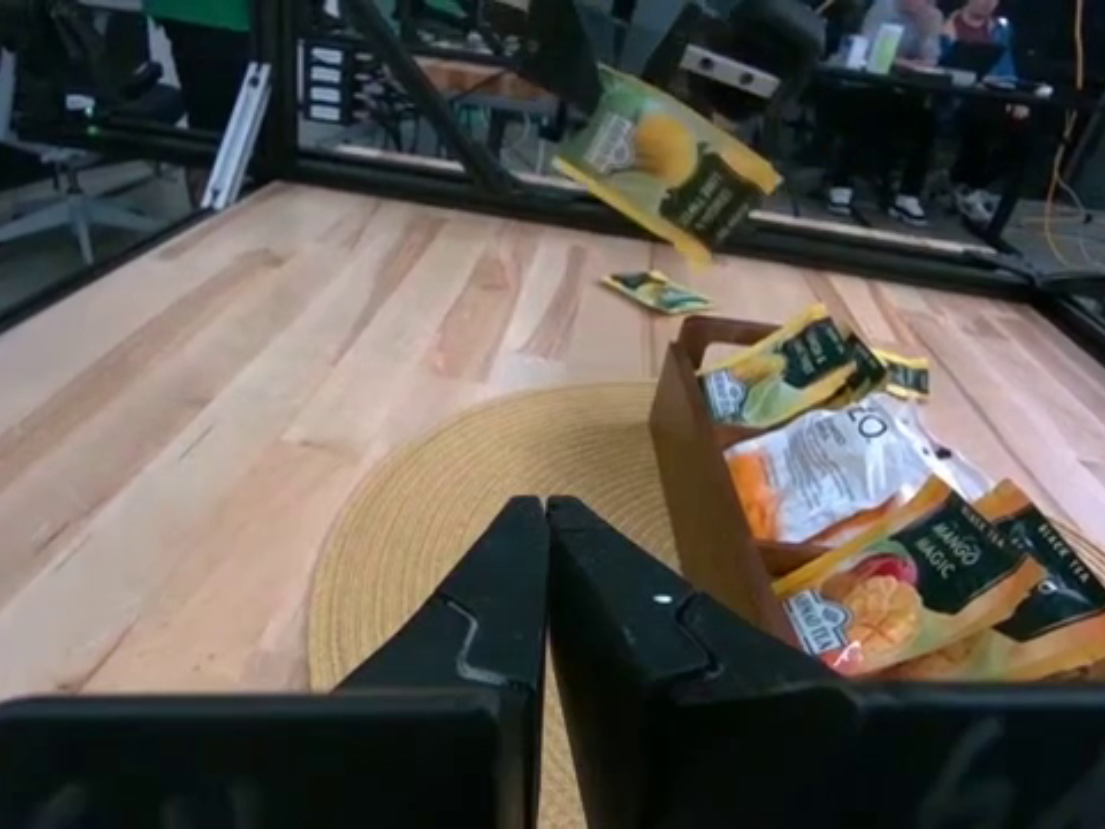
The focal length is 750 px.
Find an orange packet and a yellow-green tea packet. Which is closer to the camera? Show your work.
Orange packet: at (928, 579), depth ~ 20.3 cm
Yellow-green tea packet: at (666, 169), depth ~ 28.6 cm
Comparison: 20.3 < 28.6
Closer: orange packet
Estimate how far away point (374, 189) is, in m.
0.744
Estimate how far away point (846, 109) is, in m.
3.754
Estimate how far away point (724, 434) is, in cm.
34.8
